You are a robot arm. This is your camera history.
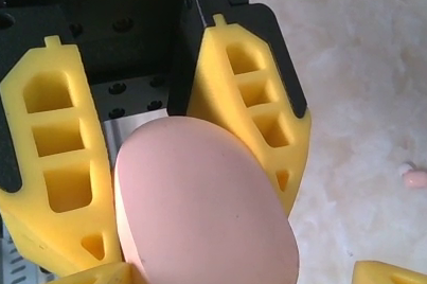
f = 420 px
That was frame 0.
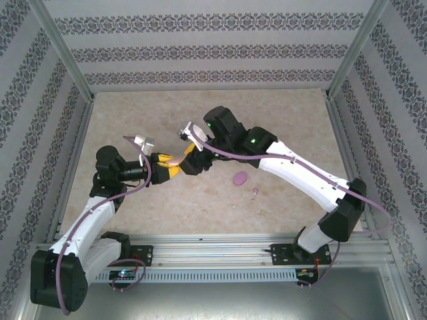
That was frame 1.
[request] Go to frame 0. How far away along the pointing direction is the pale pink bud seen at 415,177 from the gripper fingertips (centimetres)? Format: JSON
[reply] {"result_cm": 23.3}
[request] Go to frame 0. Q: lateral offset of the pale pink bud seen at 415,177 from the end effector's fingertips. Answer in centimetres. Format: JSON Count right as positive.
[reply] {"right_cm": 14.9}
